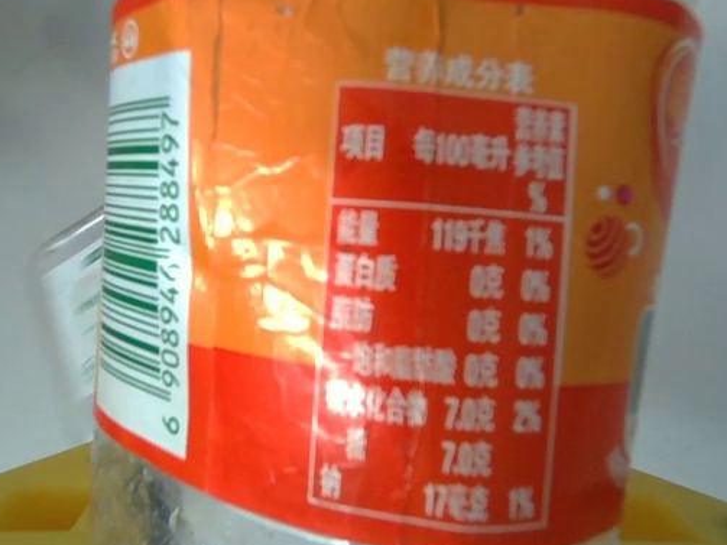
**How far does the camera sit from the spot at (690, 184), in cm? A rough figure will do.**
31 centimeters

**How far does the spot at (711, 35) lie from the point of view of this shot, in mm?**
347 millimeters

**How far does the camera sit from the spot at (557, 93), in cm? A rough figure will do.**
5 centimeters

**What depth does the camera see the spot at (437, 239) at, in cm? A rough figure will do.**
4 centimeters

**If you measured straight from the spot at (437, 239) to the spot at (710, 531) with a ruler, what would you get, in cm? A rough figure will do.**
5 centimeters

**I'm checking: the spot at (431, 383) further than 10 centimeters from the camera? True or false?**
false

